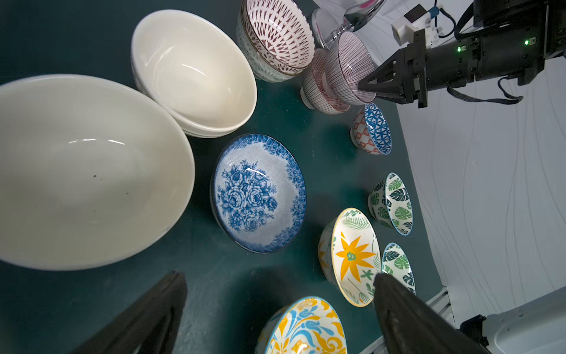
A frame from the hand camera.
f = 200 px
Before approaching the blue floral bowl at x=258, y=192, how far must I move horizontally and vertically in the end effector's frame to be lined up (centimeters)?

left by 2.8 and down by 4.7

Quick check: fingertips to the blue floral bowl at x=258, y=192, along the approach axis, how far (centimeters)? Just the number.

15.3

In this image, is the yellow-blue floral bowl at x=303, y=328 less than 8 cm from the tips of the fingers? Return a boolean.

False

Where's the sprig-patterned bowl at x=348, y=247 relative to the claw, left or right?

right

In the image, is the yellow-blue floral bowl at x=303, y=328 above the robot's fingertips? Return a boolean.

False

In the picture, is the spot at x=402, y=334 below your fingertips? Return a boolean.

True

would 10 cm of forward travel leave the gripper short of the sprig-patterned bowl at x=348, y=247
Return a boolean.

True

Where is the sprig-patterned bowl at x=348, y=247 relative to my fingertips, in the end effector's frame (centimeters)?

right by 11.6, down by 16.9 and forward by 18.3

